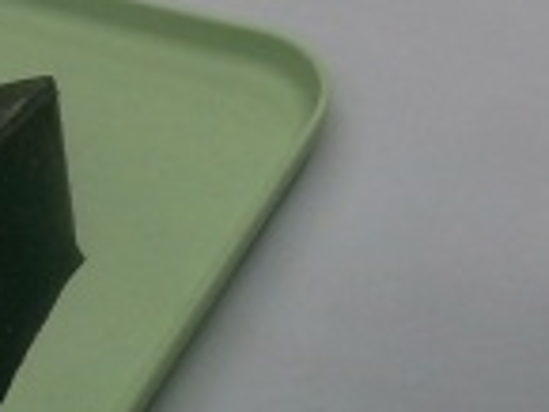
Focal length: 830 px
Estimate how far from the lens pixel (297, 296) is. Reply in plain English.

The camera is separated from pixel (297, 296) by 20.7 centimetres.

Compute the depth of pixel (179, 296) in camera coordinates. Reply in plain English.

Pixel (179, 296) is at a depth of 20.7 centimetres.

I need to know: is pixel (28, 164) over 3.9 centimetres from the camera? Return a boolean.

True

From the camera's point of view, is pixel (236, 58) more than 12 centimetres away? Return a boolean.

True

How far apart, point to point, are pixel (28, 164) and pixel (471, 217)? Reply in plain English.

Taking depth into account, pixel (28, 164) and pixel (471, 217) are 14.9 centimetres apart.

Please tell me the depth of pixel (62, 349) as seen from the camera. Reply in plain English.

Pixel (62, 349) is at a depth of 20.0 centimetres.

Looking at this photo, would you say pixel (319, 13) is nearer to the camera than pixel (471, 217)? Return a boolean.

False

How long would a straight line from pixel (319, 13) to pixel (179, 296) be? Reply in plain English.

Straight-line distance, pixel (319, 13) to pixel (179, 296): 12.8 centimetres.

